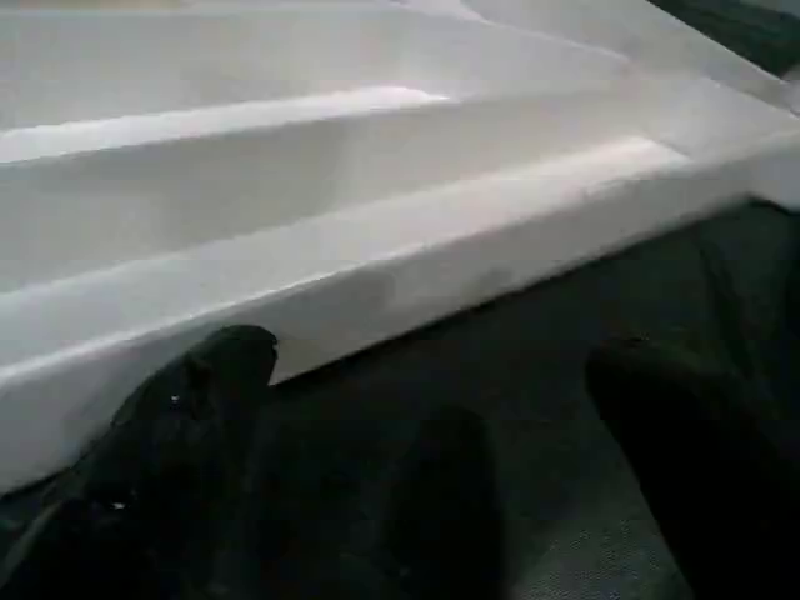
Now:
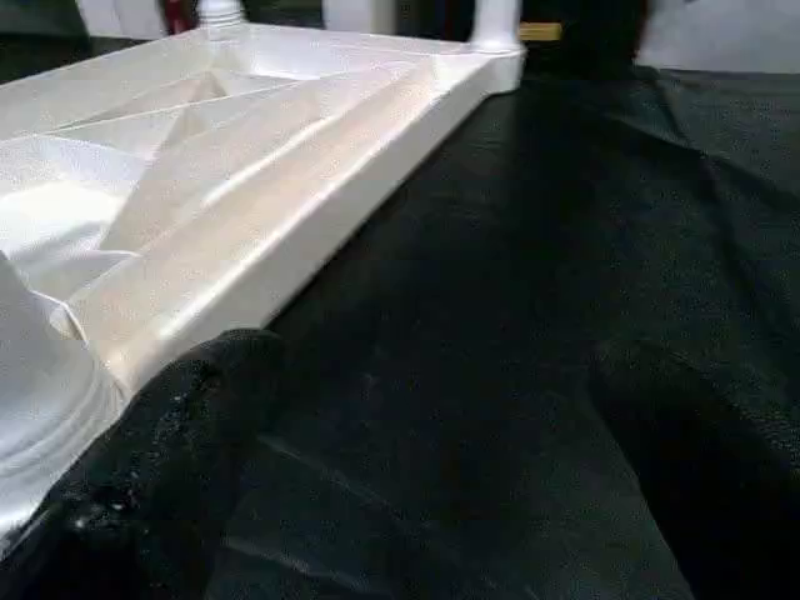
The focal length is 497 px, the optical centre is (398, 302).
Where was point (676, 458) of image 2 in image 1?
on the gripper
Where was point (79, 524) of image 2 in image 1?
on the gripper
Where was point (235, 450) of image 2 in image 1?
on the gripper
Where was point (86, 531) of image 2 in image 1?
on the gripper
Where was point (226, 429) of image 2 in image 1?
on the gripper
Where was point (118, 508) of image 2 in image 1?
on the gripper
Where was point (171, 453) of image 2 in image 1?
on the gripper
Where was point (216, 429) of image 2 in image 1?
on the gripper
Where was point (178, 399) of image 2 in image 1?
on the gripper
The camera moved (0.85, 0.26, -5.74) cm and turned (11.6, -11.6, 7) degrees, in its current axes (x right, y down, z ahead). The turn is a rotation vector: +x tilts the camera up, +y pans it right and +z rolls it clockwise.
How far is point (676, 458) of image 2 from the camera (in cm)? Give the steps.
In image 1: it moves with the camera, so can't triangulate
Depth by eye ≈ 7.2 cm
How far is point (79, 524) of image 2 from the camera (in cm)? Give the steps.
In image 1: it moves with the camera, so can't triangulate
Depth by eye ≈ 5.6 cm
